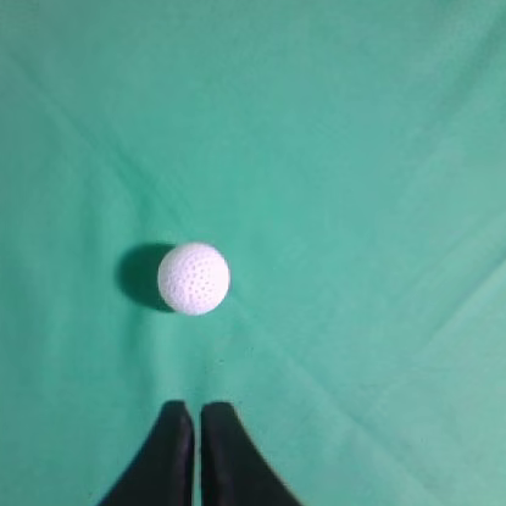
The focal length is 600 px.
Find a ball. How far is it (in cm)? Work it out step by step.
Pixel: (193, 276)
Edges: (157, 279), (229, 279)
Size in the image = 229 - 157 = 72 px
Physical size ~ 3.9 cm
Depth = focal length * physical size / size in the image = 600 * 3.9 / 72 = 32.5 cm
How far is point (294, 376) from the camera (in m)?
0.351
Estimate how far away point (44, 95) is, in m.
0.371
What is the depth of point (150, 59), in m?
0.376
